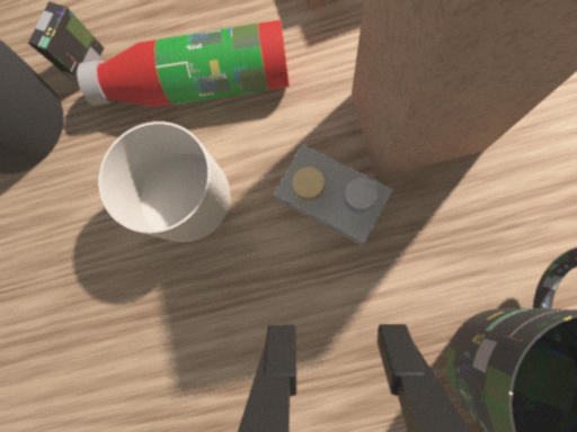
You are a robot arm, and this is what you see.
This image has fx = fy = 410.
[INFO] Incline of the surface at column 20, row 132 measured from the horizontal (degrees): 85
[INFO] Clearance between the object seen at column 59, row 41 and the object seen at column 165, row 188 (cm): 9.1
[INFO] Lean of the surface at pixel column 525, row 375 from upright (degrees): 90
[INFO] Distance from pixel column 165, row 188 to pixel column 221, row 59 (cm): 10.0
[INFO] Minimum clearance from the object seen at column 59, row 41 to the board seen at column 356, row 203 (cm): 17.9
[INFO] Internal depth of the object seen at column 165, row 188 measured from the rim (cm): 5.4
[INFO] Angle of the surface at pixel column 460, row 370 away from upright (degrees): 2
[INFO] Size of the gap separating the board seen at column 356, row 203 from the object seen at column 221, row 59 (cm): 4.4
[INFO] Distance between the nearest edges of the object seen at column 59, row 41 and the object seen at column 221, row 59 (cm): 1.2
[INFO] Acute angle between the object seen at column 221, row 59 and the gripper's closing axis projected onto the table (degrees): 6
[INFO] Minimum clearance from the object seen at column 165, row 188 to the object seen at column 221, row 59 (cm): 3.2
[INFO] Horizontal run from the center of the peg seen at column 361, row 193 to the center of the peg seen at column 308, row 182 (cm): 3.5
